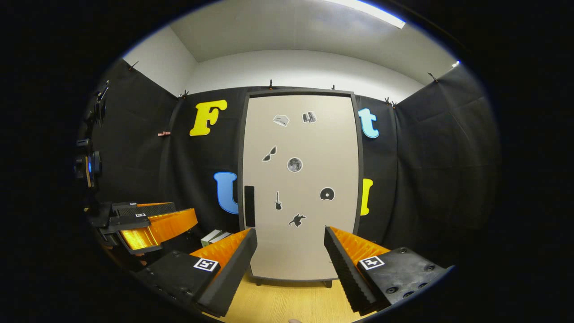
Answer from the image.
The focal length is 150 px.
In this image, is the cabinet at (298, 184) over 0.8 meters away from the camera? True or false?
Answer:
False.
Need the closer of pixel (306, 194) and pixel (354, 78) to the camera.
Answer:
pixel (306, 194)
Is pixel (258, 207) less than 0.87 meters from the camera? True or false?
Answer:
True.
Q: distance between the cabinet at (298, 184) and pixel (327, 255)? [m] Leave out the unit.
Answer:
0.291
